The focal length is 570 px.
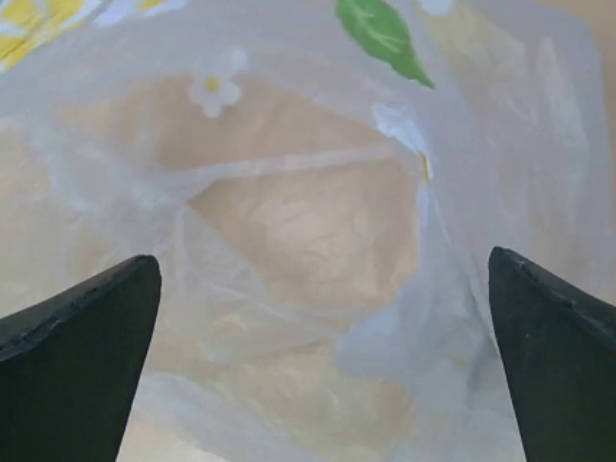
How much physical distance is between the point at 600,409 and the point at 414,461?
9.31 inches

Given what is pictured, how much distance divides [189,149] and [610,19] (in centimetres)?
29.9

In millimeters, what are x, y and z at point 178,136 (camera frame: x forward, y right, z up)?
(400, -90, 66)

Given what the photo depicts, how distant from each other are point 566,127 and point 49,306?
0.310 metres

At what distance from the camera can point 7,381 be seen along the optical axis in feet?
0.286

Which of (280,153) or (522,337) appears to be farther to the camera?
(280,153)

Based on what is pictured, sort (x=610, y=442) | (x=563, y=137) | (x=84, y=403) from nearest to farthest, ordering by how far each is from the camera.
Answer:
(x=610, y=442) → (x=84, y=403) → (x=563, y=137)

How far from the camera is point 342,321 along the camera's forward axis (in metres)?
0.341

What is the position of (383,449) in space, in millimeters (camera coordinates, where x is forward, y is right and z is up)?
(318, 41, -119)

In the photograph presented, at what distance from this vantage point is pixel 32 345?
93 mm

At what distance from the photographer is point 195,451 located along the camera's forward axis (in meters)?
0.351

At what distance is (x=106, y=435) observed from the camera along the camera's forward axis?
12.2 cm

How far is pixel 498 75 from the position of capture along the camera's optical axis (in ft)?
1.114

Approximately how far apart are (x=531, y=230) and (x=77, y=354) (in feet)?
0.873

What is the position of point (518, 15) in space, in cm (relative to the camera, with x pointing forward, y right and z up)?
(35.4, 13.7, 14.0)

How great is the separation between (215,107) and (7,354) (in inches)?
12.87

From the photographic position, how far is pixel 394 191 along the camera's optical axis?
360 millimetres

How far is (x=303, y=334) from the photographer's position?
13.54 inches

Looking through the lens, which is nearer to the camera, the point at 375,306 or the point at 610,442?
the point at 610,442

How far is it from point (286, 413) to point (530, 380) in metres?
0.235

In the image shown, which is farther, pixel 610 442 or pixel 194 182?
pixel 194 182

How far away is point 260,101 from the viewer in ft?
1.291

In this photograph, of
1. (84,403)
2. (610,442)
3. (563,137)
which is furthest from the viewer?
(563,137)
